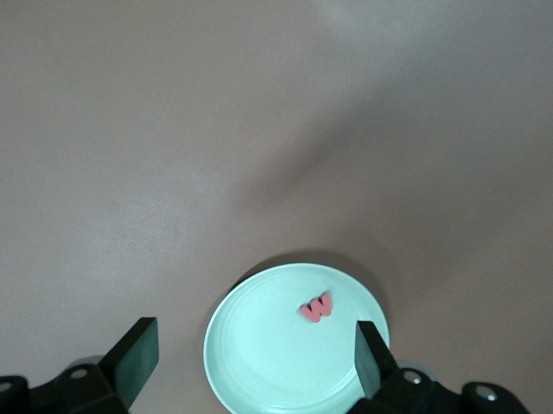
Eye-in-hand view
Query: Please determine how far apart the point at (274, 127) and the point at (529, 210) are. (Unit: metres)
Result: About 0.307 m
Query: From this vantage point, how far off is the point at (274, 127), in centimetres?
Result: About 34.5 cm
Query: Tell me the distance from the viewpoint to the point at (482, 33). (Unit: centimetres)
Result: About 34.8 cm
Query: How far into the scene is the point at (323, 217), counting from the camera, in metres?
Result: About 0.364 m
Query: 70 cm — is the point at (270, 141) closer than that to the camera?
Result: Yes
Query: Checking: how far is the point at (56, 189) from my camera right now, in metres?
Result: About 0.337 m
